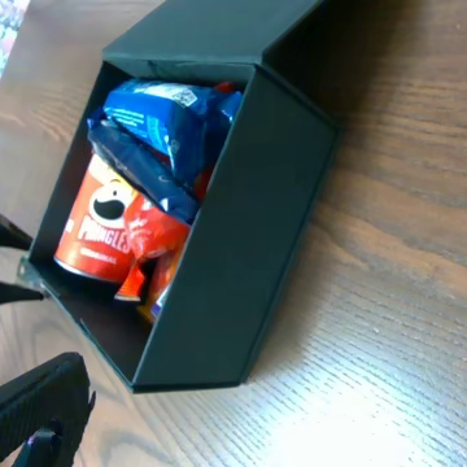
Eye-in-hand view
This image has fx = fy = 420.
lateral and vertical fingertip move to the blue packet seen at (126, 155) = 10 centimetres to the left, 1 centimetre up
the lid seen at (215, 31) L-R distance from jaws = 4 centimetres to the left
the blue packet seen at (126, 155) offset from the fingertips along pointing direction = 18 centimetres
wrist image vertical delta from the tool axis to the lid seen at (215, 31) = 8 centimetres up
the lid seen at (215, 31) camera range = 26 centimetres
